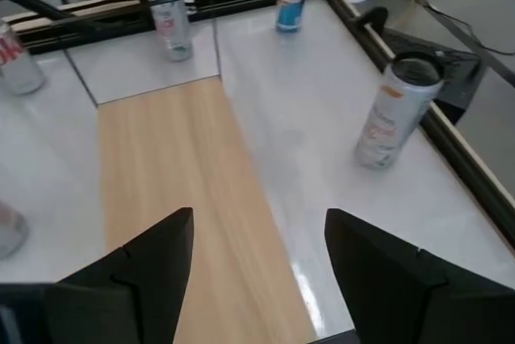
Q: Can you estimate how wide the orange-marked can actually is? A rough figure will do.
A: 6 cm
Q: Distance of the orange-marked can from the lens? A rough figure will do.
A: 37 cm
Q: Okay, and how long is the orange-marked can? A rough figure will do.
A: 17 cm
